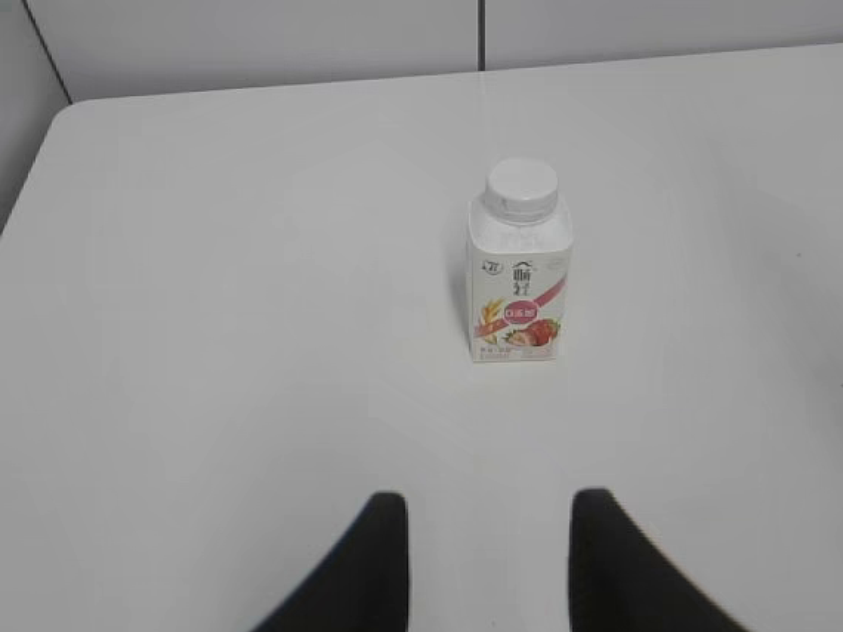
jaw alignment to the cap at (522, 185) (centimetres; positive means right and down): [2.0, -1.3]
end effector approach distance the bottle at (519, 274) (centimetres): 27.3
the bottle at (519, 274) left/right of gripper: right
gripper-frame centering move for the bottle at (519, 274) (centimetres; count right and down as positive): [2.0, 3.5]
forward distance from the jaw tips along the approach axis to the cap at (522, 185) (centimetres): 26.8
